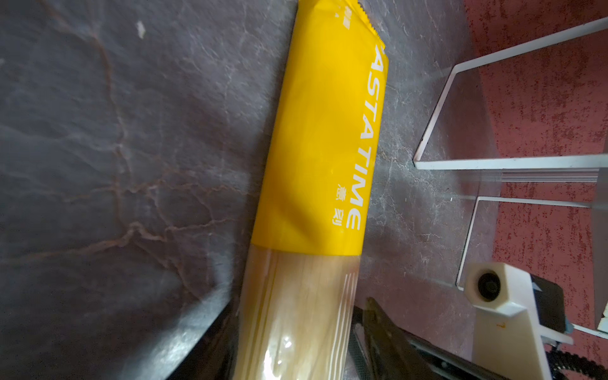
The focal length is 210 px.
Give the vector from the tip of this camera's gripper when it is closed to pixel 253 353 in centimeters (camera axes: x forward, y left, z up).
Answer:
(-0.4, 2.1, -1.6)

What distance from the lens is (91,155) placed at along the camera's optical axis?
0.074m

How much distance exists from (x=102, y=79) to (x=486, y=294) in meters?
0.251

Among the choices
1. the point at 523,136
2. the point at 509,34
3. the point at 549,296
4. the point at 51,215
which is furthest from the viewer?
the point at 523,136

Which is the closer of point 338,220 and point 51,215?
point 51,215

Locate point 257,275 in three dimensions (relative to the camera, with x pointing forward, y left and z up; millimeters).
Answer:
(99, 21, -38)

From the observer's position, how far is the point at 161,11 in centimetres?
8.6

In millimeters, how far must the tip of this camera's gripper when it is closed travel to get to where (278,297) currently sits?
12

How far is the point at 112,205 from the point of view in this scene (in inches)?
3.09

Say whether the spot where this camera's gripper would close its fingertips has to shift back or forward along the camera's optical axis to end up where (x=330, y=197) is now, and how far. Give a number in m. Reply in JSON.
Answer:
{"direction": "forward", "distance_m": 0.023}

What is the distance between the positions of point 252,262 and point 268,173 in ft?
0.135

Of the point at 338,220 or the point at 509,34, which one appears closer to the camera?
the point at 338,220

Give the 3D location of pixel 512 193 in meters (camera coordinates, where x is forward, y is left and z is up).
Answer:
(0.697, -0.690, -0.017)

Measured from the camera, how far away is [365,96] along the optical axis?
0.138m

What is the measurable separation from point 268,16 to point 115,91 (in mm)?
84

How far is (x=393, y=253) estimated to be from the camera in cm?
22.0

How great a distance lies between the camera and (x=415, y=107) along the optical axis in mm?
246

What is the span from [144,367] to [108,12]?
127 mm

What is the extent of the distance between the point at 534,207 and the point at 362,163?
851 mm

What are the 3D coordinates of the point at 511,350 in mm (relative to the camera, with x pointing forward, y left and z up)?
(136, -134, -97)

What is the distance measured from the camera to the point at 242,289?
10.4 cm

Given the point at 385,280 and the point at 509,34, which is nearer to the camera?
the point at 385,280

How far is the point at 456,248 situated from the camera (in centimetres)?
38.1

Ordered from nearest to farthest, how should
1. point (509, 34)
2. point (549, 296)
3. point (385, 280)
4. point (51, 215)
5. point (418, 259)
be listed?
point (51, 215) < point (549, 296) < point (385, 280) < point (418, 259) < point (509, 34)

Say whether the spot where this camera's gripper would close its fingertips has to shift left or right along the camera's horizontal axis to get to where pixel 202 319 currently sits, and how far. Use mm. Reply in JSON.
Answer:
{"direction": "left", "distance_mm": 46}

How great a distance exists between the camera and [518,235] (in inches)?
25.59

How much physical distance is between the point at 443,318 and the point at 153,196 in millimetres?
438
